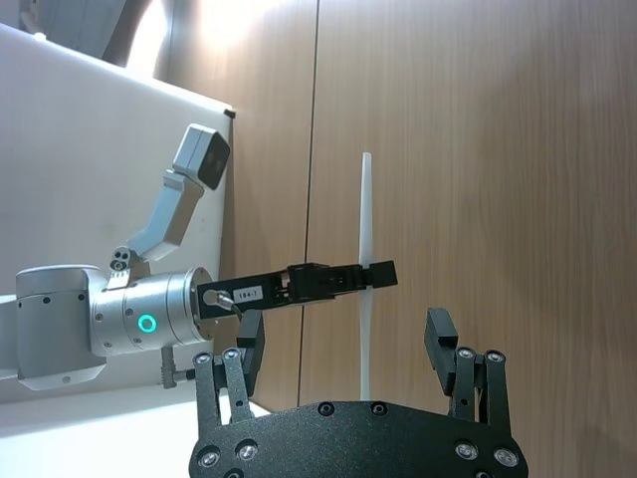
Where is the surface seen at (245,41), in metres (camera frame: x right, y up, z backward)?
(-0.197, 0.528, -1.047)

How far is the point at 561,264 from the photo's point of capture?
401mm

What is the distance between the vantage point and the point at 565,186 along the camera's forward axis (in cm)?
40.7

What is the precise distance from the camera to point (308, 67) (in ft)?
2.647

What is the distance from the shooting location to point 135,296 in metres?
0.309

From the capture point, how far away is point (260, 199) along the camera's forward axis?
90.3 cm

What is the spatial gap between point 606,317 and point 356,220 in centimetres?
36.8

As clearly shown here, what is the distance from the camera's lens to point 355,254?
64.5cm

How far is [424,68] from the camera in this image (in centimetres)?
57.1

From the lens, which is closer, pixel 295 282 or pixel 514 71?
pixel 295 282

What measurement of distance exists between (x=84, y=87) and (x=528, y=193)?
0.880m

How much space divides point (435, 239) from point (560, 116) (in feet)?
0.656

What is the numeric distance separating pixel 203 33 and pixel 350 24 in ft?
2.580

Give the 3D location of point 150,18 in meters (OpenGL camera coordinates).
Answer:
(-0.698, 0.912, -1.613)

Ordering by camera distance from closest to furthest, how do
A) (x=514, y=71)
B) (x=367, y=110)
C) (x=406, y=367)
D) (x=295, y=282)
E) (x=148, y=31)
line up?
(x=295, y=282) < (x=514, y=71) < (x=406, y=367) < (x=367, y=110) < (x=148, y=31)

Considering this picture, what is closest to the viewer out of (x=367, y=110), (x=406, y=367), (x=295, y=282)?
(x=295, y=282)

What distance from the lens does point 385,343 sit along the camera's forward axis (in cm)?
56.6

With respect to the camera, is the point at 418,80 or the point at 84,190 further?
the point at 84,190

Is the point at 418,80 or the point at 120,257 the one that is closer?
the point at 120,257

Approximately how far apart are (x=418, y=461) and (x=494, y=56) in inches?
20.42

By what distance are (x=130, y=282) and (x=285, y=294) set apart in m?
0.131

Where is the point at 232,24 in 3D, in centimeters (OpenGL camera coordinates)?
(-24.9, 61.5, -112.1)

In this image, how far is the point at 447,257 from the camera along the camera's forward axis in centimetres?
50.8
